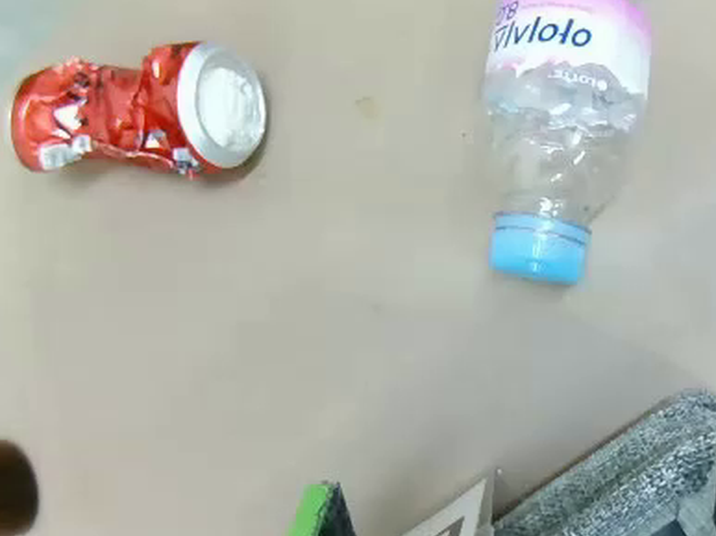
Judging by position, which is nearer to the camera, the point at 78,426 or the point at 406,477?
the point at 406,477

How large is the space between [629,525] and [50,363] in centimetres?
28.2

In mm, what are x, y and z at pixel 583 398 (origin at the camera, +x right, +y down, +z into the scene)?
(81, 47, 229)

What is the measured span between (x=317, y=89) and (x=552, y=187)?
122 mm

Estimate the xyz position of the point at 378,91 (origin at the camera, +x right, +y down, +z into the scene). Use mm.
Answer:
(8, -74, 273)

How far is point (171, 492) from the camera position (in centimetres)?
28.2

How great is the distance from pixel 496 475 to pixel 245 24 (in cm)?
22.9

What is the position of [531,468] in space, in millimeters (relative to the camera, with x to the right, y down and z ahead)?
(63, 73, 231)

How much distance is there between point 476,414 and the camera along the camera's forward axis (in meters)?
0.241

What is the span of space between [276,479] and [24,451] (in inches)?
6.09

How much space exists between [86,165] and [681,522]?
0.313 metres

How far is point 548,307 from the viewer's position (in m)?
0.238

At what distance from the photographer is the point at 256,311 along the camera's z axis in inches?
10.97

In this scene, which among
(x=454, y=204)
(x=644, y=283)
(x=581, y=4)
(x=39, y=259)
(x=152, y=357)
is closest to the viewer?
(x=581, y=4)

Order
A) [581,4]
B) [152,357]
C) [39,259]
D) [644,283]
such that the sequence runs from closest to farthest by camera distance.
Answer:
[581,4]
[644,283]
[152,357]
[39,259]

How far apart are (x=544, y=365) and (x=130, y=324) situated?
0.187 metres

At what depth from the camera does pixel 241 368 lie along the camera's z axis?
278 mm

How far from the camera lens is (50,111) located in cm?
28.3

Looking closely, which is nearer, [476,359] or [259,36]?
[476,359]

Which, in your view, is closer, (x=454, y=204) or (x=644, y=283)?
(x=644, y=283)

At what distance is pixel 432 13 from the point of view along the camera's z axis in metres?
0.270

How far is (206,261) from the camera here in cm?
29.1

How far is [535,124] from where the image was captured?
0.681 feet
